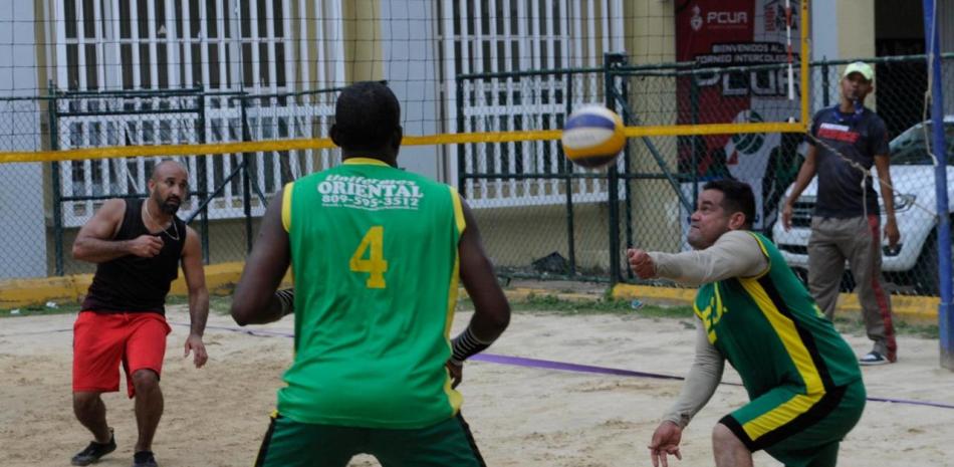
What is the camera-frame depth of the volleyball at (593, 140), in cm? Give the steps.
Edge pixels: (593, 103), (593, 169)
Real size parallel to the image plane ≈ 30.3 cm
Size in pixels = 169 - 103 = 66 px
Focal length ≈ 3130 px
Distance = focal length * real size / size in pixels = 3130 * 30.3 / 66 = 1437.0 cm
